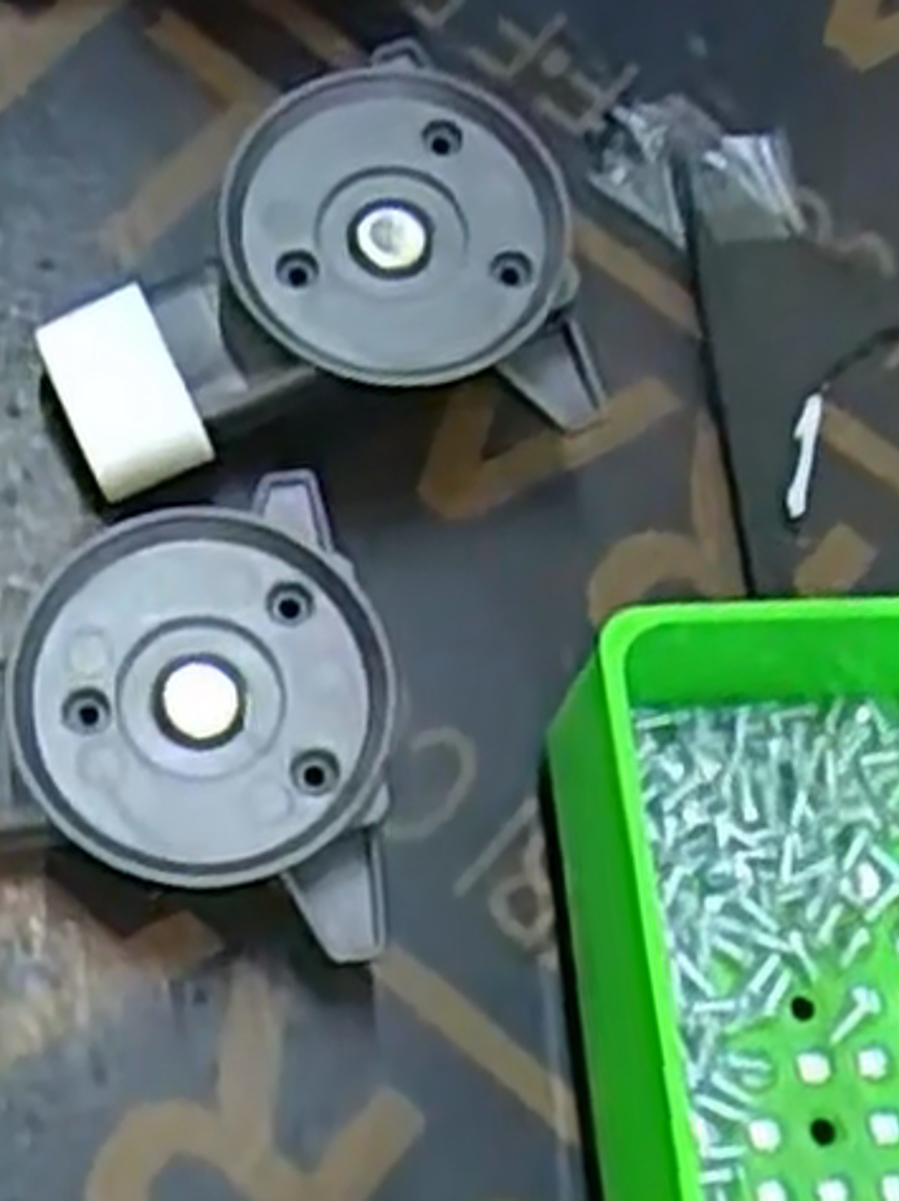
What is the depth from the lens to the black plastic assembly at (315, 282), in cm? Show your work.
Edges: (36, 328), (572, 239)
True size across the line of sight ≈ 7.0 cm
Size in pixels = √((572 - 36)² + (328 - 239)²) = 543 px
Focal length ≈ 1890 px
Depth = focal length · true size / size in pixels = 1890 · 7.0 / 543 = 24.4 cm
